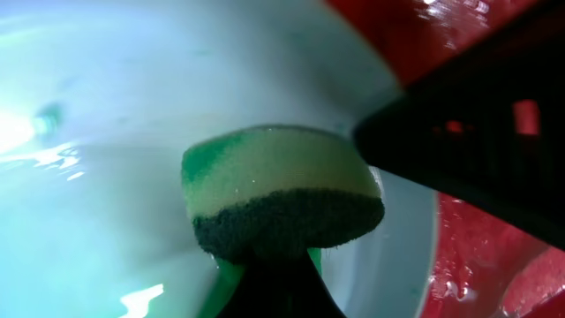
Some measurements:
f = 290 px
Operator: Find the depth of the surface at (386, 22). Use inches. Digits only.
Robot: 3.9
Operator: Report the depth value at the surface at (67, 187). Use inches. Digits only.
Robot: 3.2
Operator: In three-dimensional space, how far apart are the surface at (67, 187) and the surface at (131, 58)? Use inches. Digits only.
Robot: 1.6
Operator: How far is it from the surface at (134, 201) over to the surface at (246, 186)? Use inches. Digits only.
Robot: 1.6
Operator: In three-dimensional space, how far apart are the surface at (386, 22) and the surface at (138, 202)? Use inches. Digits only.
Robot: 4.2
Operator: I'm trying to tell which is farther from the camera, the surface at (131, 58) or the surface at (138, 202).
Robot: surface at (138, 202)
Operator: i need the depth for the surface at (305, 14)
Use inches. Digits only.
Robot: 3.5
